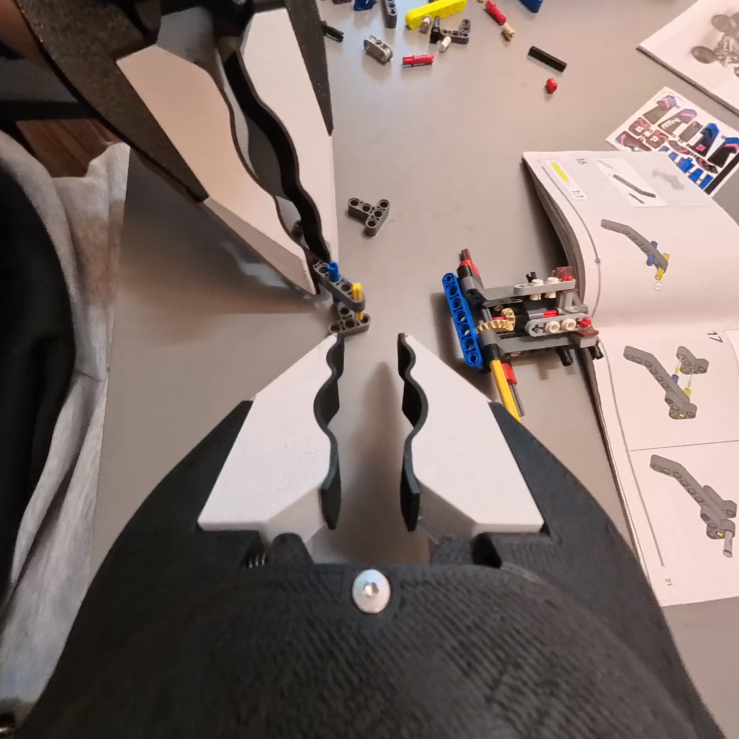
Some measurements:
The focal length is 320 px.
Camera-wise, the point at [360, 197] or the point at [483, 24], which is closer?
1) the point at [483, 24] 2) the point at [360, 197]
2) the point at [360, 197]
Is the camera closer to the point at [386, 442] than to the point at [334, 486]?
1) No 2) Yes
1) No
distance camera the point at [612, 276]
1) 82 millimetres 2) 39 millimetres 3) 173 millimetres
3) 173 millimetres
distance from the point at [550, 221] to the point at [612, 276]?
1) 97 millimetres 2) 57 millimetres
2) 57 millimetres
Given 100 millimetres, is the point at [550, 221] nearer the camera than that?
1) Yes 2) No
2) No
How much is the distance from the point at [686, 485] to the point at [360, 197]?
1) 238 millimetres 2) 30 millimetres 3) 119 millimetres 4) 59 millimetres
1) 238 millimetres
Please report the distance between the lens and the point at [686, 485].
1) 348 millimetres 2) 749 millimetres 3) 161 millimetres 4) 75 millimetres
3) 161 millimetres
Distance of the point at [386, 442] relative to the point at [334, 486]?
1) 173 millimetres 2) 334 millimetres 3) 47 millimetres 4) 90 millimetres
4) 90 millimetres
